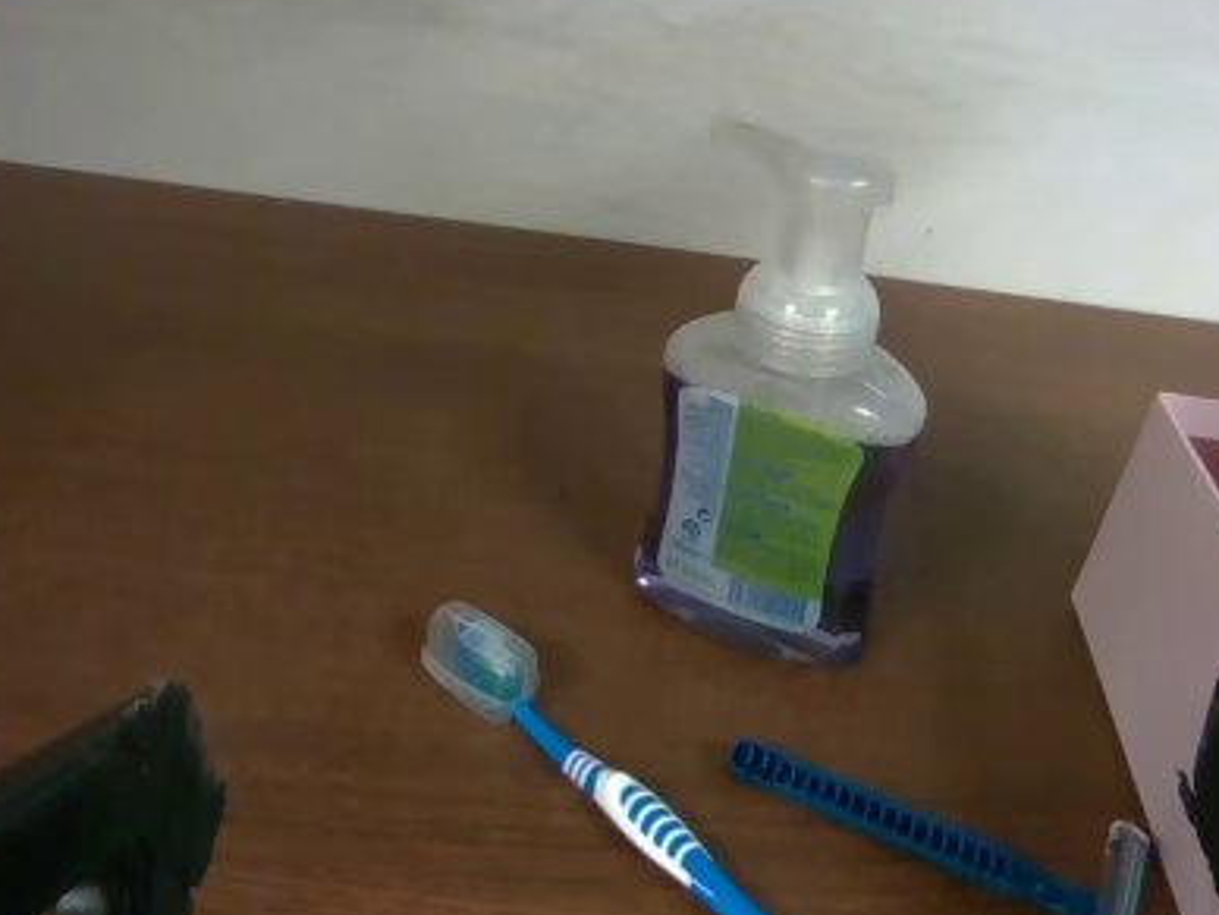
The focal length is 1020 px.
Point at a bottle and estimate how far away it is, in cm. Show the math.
Pixel: (796, 407)
Endpoints: (665, 366), (918, 428)
Size in the image = sqrt((918 - 665)**2 + (428 - 366)**2) = 260 px
True size ~ 7.5 cm
Depth = focal length * true size / size in the image = 1020 * 7.5 / 260 = 29.4 cm
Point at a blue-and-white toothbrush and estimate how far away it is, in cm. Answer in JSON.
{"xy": [475, 652], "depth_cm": 30.1}
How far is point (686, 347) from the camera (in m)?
0.305
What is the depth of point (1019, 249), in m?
0.629
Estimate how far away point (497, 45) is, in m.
0.572
